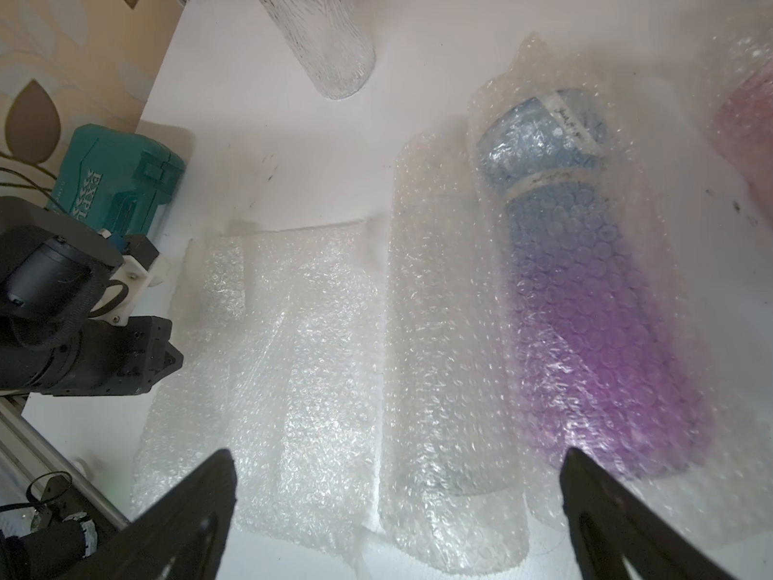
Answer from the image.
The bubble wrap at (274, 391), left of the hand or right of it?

Left.

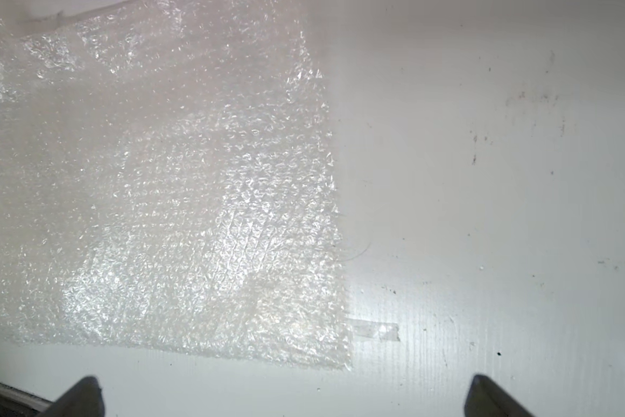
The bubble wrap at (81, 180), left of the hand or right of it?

Left.

